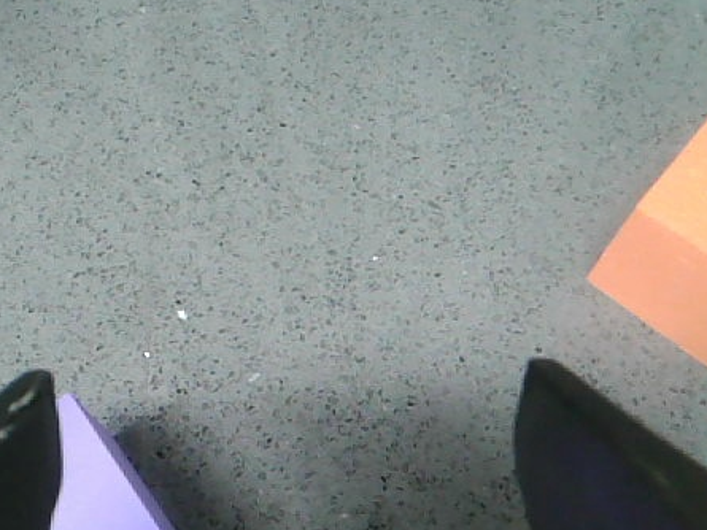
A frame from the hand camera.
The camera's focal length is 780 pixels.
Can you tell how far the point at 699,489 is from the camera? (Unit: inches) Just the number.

3.4

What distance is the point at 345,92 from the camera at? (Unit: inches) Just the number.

14.6

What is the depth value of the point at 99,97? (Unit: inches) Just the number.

14.2

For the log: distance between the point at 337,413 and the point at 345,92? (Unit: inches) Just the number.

6.0

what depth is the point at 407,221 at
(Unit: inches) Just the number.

13.5

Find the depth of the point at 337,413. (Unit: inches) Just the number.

12.0

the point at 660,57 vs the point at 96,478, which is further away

point at 660,57

